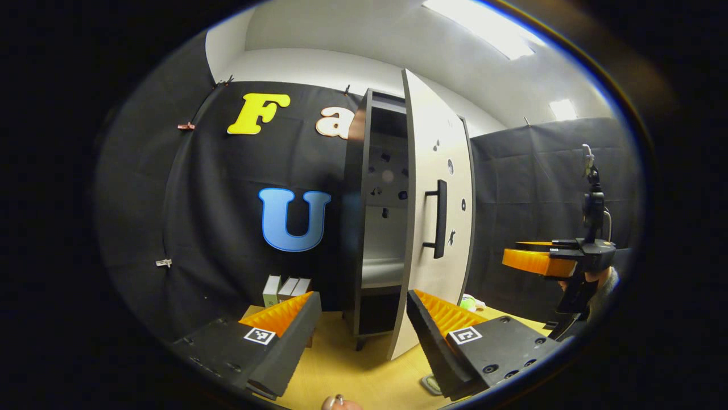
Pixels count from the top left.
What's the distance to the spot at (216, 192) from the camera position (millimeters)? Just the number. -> 626
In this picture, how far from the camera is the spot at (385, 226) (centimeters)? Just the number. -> 75.5
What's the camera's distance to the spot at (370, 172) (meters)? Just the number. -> 0.757
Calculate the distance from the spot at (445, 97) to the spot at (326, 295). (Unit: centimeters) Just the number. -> 220.1
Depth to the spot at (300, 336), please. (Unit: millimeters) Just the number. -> 84
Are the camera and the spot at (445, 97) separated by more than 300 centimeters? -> No.
